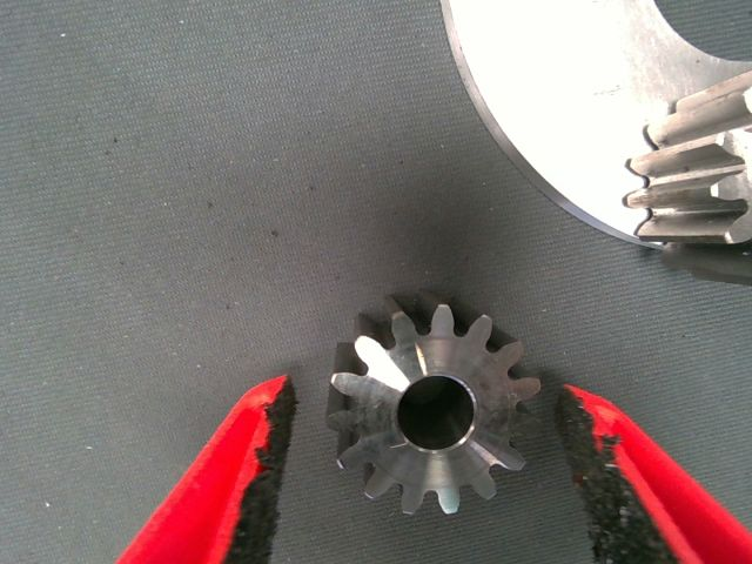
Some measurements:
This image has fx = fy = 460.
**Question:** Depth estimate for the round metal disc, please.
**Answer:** approximately 9.9 cm

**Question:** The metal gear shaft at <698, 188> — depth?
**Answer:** approximately 7.9 cm

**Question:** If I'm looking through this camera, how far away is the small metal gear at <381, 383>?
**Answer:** approximately 8.3 cm

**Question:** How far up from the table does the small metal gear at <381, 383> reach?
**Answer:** approximately 2.8 cm

